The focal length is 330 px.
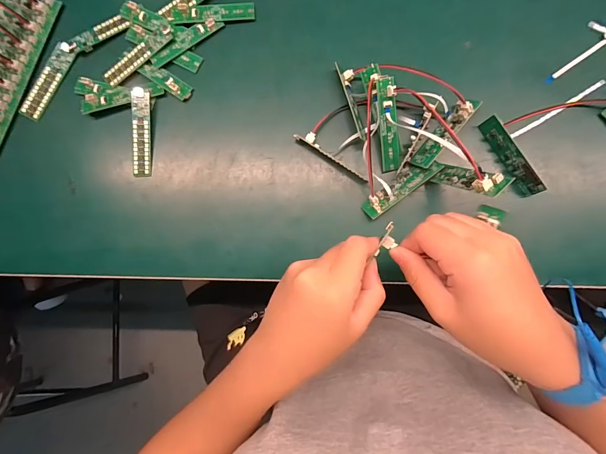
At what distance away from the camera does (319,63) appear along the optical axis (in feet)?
1.098

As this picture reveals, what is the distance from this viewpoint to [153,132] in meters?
0.338

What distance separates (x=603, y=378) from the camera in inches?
7.31

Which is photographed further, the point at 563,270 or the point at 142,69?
the point at 142,69

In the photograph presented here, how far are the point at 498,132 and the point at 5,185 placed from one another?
19.74 inches

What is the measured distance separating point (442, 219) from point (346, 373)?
0.558 ft

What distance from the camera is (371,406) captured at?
0.253 metres

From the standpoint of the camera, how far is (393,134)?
0.313 meters

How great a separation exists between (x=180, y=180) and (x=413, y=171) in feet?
0.765

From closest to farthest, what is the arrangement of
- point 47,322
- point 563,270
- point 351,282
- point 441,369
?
point 351,282
point 441,369
point 563,270
point 47,322

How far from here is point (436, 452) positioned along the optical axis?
8.06 inches

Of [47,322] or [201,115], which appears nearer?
[201,115]

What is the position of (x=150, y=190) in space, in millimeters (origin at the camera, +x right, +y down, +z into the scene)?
(-157, -37, 339)

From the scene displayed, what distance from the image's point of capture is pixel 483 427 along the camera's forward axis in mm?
210

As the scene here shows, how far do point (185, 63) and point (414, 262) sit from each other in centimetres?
30.1

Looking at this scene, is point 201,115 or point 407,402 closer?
point 407,402

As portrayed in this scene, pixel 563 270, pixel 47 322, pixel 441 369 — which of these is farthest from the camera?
pixel 47 322

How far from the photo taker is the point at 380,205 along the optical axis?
314 mm

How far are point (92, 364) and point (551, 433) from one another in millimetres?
1296

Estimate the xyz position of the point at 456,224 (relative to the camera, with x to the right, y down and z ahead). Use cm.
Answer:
(9.9, -0.2, 21.2)

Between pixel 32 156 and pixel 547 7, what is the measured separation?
21.54 inches

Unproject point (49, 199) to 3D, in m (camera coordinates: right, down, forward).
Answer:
(-0.268, -0.029, 0.347)

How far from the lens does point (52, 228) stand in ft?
1.122
